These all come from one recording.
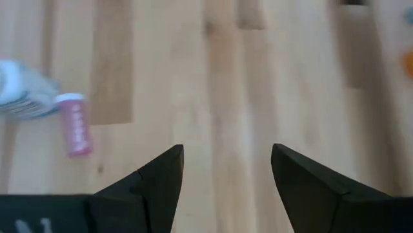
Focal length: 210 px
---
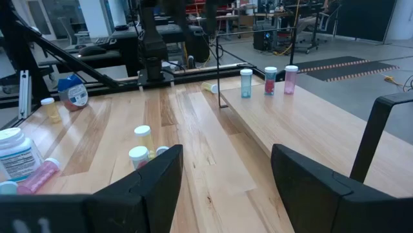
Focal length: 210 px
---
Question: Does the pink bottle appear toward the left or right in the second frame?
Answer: right

